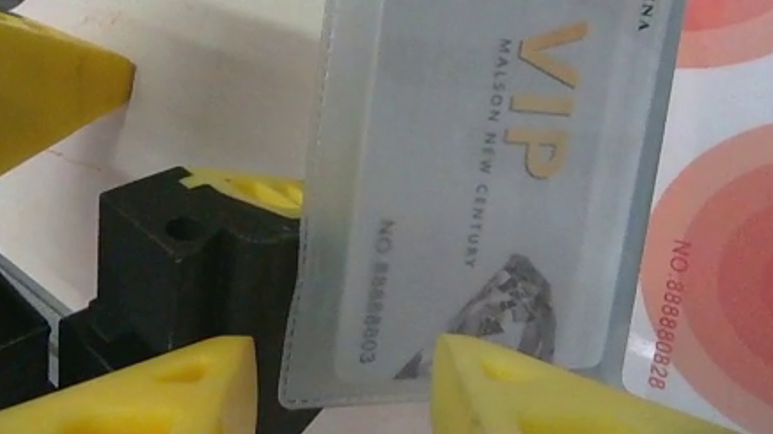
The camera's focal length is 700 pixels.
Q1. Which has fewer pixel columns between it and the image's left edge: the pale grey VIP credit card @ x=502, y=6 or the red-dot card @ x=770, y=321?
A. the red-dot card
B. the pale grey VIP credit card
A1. B. the pale grey VIP credit card

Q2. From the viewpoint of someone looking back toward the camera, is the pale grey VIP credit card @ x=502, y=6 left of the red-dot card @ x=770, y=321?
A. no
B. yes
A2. A. no

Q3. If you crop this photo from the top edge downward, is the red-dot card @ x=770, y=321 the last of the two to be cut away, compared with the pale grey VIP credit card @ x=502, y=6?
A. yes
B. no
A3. A. yes

